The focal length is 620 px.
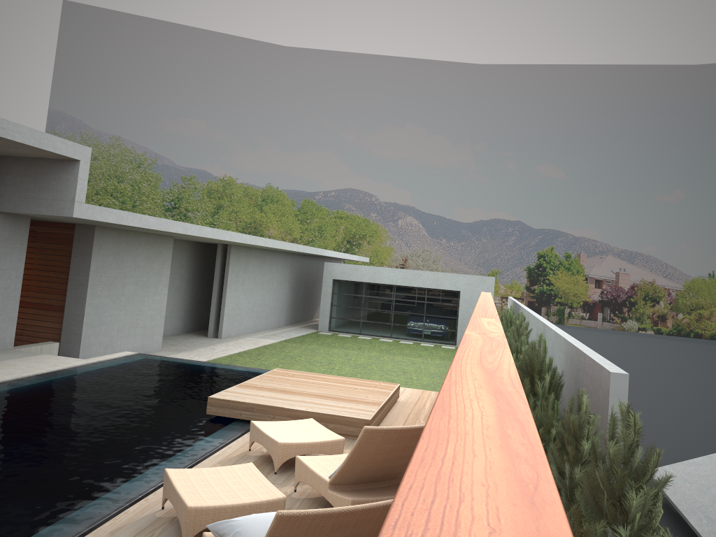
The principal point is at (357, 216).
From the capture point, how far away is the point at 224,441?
655 cm

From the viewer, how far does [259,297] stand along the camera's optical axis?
22385 millimetres

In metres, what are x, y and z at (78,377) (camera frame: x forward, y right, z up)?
(9.02, -4.08, -2.36)

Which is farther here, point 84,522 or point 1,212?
point 1,212

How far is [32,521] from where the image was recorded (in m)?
4.28

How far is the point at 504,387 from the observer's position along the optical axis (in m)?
1.16

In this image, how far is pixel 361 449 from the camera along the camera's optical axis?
4.52 meters

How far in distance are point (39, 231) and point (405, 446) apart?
11.5 m

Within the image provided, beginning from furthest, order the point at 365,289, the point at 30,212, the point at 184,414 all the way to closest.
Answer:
the point at 365,289 → the point at 30,212 → the point at 184,414

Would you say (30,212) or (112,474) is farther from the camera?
(30,212)

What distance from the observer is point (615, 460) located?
340 centimetres

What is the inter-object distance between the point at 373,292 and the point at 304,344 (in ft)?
17.4

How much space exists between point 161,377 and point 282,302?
15.5 metres

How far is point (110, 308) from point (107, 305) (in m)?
0.15

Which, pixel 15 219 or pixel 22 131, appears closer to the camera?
pixel 22 131

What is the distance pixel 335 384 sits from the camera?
8.94 meters

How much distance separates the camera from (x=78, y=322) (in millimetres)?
12688

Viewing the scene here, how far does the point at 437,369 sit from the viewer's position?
17.2 m

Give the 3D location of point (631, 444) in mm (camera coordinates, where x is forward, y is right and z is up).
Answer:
(3428, 1515, -1263)

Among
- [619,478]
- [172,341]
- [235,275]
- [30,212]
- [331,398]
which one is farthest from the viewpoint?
[235,275]

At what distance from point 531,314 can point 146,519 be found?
1482 centimetres

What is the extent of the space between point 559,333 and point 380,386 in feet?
13.0

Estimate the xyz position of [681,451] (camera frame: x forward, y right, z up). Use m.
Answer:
(12.64, 6.62, -4.80)
